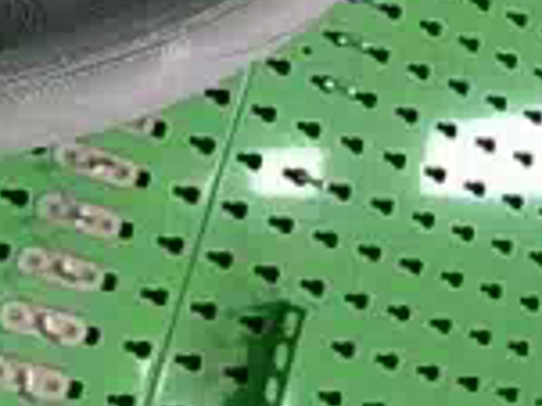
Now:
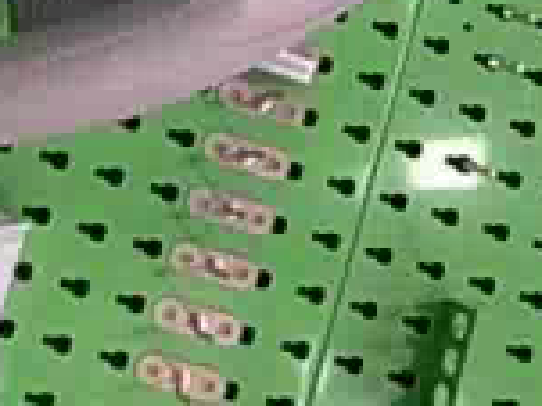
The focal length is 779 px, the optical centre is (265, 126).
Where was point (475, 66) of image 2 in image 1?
[312, 87]
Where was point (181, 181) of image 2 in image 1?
[31, 187]
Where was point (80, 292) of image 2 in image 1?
out of view
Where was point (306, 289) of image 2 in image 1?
[150, 291]
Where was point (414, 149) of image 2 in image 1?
[255, 161]
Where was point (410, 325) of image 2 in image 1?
[247, 324]
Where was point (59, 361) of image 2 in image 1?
out of view
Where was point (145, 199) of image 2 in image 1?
out of view
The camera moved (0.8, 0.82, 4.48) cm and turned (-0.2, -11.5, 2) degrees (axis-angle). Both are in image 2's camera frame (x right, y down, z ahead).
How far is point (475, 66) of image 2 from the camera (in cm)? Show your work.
In image 1: (312, 87)
Lens distortion: small
Without the rotation = (312, 87) rotated by (0.2, 11.5, -2) degrees = (472, 78)
Disparity in y = 78 - 66 = 12 px
Pixels from centre = 78 - 126 = -48 px
Depth = (focal length · move down - pixels from centre · move ahead) / disparity = (779 · 0.82 - (-48) · 4.48) / 12 = (638.78 - (-215.04)) / 12 = 853.82 / 12 = 71.2 cm
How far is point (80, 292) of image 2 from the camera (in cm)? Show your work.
In image 1: out of view, so can't triangulate
Depth by eye ≈ 69.0 cm
